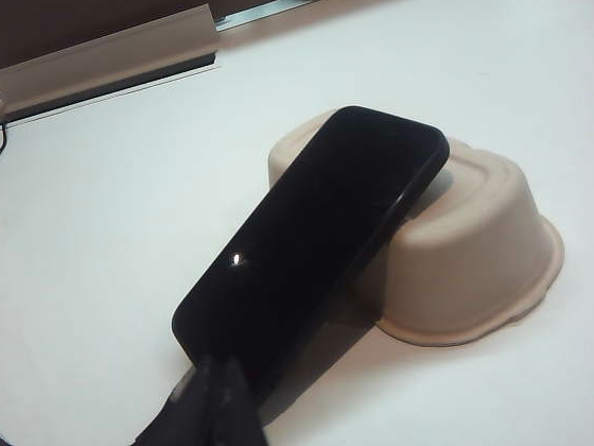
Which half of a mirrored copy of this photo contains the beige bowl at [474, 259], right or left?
Left
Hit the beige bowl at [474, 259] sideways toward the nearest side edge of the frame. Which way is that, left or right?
Right
